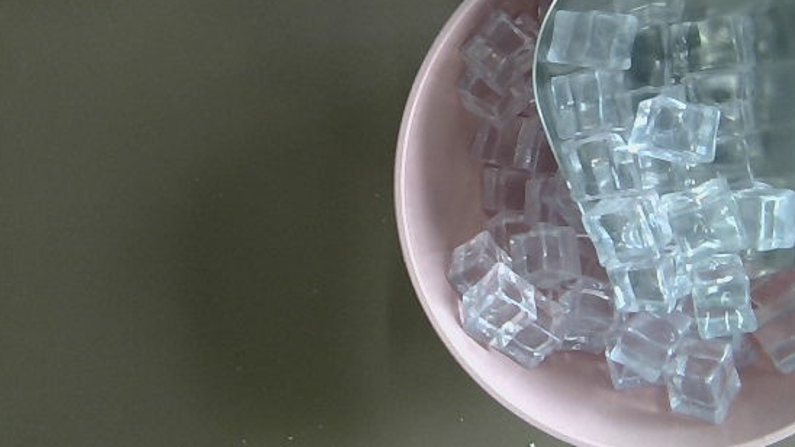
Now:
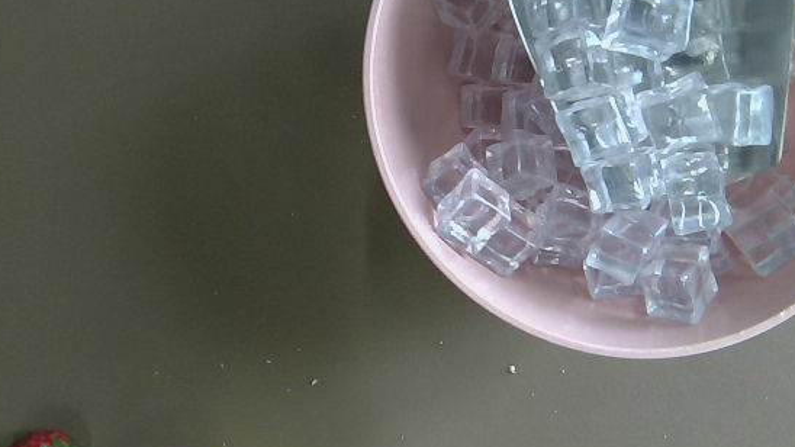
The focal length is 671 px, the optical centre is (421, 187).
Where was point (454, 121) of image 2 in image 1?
[477, 203]
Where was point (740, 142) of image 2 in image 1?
[764, 246]
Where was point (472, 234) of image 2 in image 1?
[497, 327]
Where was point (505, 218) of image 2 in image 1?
[530, 315]
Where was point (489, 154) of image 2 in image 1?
[513, 242]
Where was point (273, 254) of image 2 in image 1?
[296, 331]
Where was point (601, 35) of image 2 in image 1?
[627, 138]
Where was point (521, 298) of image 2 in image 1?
[546, 393]
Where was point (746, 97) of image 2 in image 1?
[771, 204]
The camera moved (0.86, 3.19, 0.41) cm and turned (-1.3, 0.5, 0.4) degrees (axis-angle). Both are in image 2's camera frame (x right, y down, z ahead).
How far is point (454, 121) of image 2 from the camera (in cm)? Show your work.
Same point in image 1: (477, 203)
Lens distortion: small
Without the rotation = (477, 203) rotated by (1.3, -0.5, -0.4) degrees = (471, 187)
Parallax in y = 187 − 121 = 66 px
Pixels from centre = 187 − 187 = 0 px
Depth = (focal length × move down − pixels from centre × move ahead) / parallax = (671 × 3.19 − 0 × 0.41) / 66 = (2140.49 − 0) / 66 = 2140.49 / 66 = 32.4 cm
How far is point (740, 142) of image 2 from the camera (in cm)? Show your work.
Same point in image 1: (764, 246)
Lens distortion: small
Without the rotation = (764, 246) rotated by (1.3, -0.5, -0.4) degrees = (756, 228)
Parallax in y = 228 − 142 = 86 px
Pixels from centre = 228 − 187 = 41 px
Depth = (focal length × move down − pixels from centre × move ahead) / parallax = (671 × 3.19 − 41 × 0.41) / 86 = (2140.49 − 16.81) / 86 = 2123.68 / 86 = 24.7 cm
